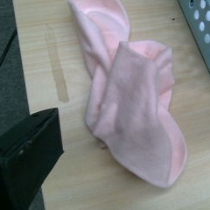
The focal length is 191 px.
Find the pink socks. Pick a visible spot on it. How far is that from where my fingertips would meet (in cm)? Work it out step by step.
Where the fingertips would meet: at (150, 117), depth ≈ 11.4 cm
Pink socks: at (135, 109), depth ≈ 16.0 cm
Forward = object depth - fingertip depth = 16.0 - 11.4 = 4.6 cm
Right of the fingertips ≈ -0.9 cm
Down from the fingertips ≈ -0.4 cm
Distance = sqrt(forward^2 + right^2 + down^2) = sqrt(4.6^2 + (-0.9)^2 + (-0.4)^2) = 4.7 cm
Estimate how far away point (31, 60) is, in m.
0.19
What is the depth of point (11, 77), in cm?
82.3
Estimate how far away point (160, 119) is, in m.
0.19
